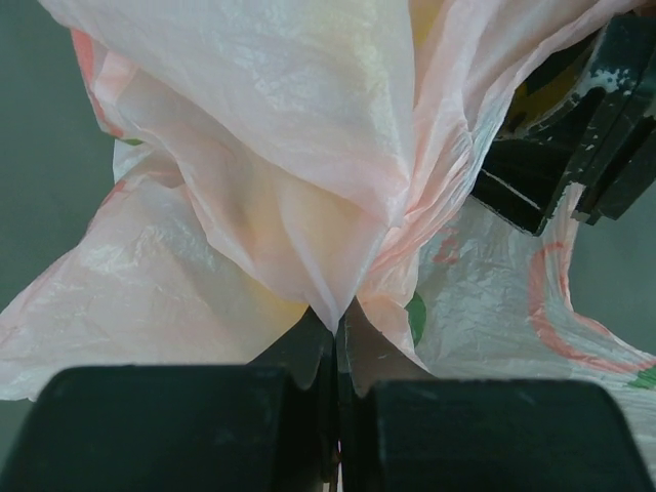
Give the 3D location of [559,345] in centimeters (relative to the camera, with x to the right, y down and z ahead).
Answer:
(14.0, 6.2, 24.7)

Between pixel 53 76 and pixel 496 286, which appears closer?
pixel 53 76

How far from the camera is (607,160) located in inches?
5.04

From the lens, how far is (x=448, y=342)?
0.24 metres

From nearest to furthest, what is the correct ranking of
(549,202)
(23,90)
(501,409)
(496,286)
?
(501,409), (549,202), (23,90), (496,286)

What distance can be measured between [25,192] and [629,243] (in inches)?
14.06

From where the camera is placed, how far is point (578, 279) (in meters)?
0.26

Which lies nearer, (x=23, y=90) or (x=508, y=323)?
(x=23, y=90)

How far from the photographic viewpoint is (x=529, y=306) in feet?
0.80

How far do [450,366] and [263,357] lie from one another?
17.7 centimetres

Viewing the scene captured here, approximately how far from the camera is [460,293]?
0.24 m

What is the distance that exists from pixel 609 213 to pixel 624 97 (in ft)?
0.23

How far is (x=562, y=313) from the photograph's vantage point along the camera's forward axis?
0.810 feet

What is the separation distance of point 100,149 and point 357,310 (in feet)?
0.54

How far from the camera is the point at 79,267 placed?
0.17 meters

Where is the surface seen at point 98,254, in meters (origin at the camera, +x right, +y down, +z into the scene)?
(-0.101, 0.003, 0.171)

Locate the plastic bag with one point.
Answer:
(256, 154)

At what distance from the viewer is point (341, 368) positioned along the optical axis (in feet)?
0.27
